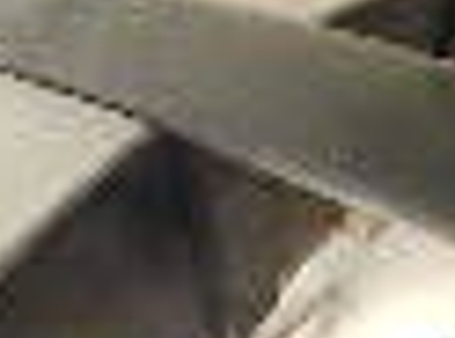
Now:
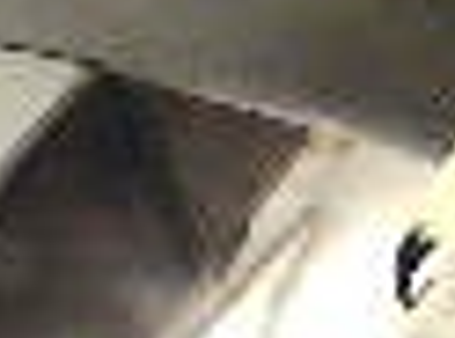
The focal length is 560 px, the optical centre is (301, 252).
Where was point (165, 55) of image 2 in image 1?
[221, 125]
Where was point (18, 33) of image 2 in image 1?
[83, 84]
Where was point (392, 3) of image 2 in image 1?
[433, 102]
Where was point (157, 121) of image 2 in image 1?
[207, 186]
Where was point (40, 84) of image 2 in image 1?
[100, 135]
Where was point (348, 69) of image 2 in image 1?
[388, 160]
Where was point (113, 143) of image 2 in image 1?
[163, 200]
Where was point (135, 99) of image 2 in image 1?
[190, 163]
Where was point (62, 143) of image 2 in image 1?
[117, 194]
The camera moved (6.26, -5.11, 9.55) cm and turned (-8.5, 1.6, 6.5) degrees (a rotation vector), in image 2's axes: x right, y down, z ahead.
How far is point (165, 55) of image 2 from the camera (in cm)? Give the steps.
Match in image 1: (221, 125)
Lens distortion: too large to triangulate
Depth ~ 187.4 cm
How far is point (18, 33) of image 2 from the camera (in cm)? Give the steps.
Match in image 1: (83, 84)
Lens distortion: too large to triangulate
Depth ~ 204.5 cm
